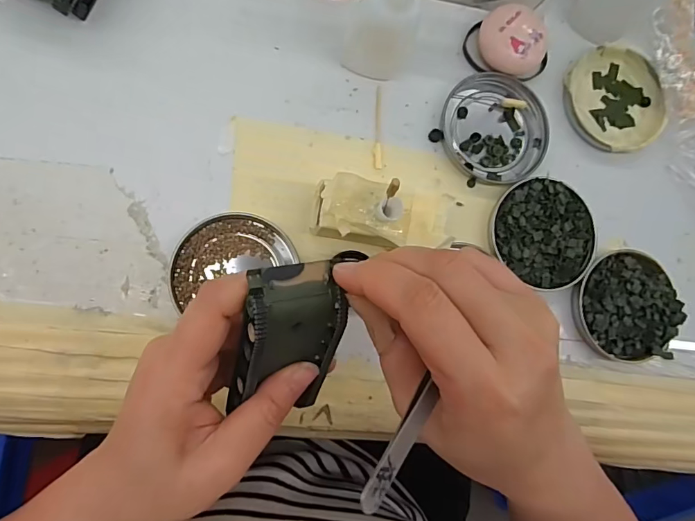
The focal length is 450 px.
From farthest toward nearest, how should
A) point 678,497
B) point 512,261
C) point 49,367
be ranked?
1. point 678,497
2. point 512,261
3. point 49,367

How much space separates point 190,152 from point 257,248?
7.5 centimetres

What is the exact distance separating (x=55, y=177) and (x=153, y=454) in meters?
0.19

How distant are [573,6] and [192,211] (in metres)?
0.33

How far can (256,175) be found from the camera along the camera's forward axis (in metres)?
0.29

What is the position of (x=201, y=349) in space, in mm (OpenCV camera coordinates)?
(-59, 36, 178)

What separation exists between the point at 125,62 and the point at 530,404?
0.30 metres

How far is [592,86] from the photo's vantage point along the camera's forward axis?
351mm

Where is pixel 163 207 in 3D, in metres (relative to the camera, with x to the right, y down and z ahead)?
(-0.117, -0.034, 0.279)

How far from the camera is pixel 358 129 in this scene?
1.016 ft

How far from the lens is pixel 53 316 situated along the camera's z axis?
10.13 inches

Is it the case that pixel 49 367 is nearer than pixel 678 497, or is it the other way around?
pixel 49 367

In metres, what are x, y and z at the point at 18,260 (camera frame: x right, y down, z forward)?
(-0.198, 0.000, 0.259)

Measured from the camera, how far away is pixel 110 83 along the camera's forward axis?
280mm

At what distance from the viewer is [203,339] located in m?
0.18

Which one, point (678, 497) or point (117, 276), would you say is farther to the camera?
point (678, 497)

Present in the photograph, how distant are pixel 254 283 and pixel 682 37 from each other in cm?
39.0

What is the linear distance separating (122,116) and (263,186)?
0.10 meters

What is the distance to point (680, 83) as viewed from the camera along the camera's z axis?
346mm

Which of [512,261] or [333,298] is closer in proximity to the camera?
[333,298]

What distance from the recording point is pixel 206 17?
29.7 cm

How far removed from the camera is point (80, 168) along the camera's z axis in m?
0.27

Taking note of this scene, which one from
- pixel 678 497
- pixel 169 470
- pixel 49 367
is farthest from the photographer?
pixel 678 497
